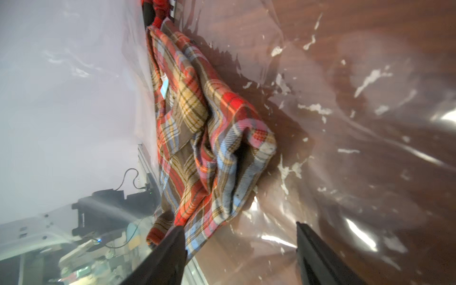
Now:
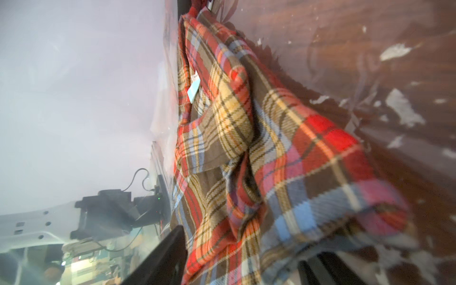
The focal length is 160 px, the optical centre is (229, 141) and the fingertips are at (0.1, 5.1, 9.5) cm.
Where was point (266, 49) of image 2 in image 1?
[216, 50]
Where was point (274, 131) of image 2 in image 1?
[215, 108]
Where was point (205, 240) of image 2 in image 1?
[186, 200]
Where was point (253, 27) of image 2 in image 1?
[205, 34]
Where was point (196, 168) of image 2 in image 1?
[174, 149]
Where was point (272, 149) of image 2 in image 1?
[217, 121]
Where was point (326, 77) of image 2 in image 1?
[249, 69]
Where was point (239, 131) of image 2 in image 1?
[195, 112]
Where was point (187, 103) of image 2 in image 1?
[162, 100]
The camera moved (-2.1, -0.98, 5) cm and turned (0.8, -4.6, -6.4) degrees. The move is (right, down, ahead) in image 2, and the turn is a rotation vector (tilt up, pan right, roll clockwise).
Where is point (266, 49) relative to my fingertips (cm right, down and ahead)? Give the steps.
Match in image 1: (216, 50)
Lens distortion: small
Without the rotation = (216, 50) rotated by (-0.8, 4.6, 6.4) degrees = (239, 53)
Parallax in x = 239 - 266 = -27 px
Pixels from centre = 239 - 229 = 10 px
Depth = (focal length * move right - pixels from centre * move ahead) / parallax = (160 * (-2.1) - 10 * 5) / (-27) = (-336 - 50) / (-27) = -386 / (-27) = 14.3 cm
Right of the camera: about 3.3 cm
Down from the camera: about -7.7 cm
Offset = (right, down, depth) - fingertips = (3.3, -7.7, 14.3) - (0.1, 5.1, 9.5) = (3.2, -12.8, 4.8) cm
Would closing now pinch that exact spot? no
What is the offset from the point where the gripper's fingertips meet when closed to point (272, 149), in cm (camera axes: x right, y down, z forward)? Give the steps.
Match in image 1: (217, 121)
Lens distortion: small
Without the rotation = (217, 121) rotated by (-0.8, 4.6, 6.4) degrees = (232, 123)
Parallax in x = 232 - 272 = -40 px
Pixels from centre = 232 - 229 = 3 px
Depth = (focal length * move right - pixels from centre * move ahead) / parallax = (160 * (-2.1) - 3 * 5) / (-40) = (-336 - 15) / (-40) = -351 / (-40) = 8.8 cm
Right of the camera = (x - centre x) * depth / focal length = (272 - 229) * 8.8 / 160 = 2.4 cm
Down from the camera = (y - centre y) * depth / focal length = (149 - 141) * 8.8 / 160 = 0.4 cm
Offset = (right, down, depth) - fingertips = (2.4, 0.4, 8.8) - (0.1, 5.1, 9.5) = (2.3, -4.7, -0.7) cm
Would closing now pinch that exact spot? no
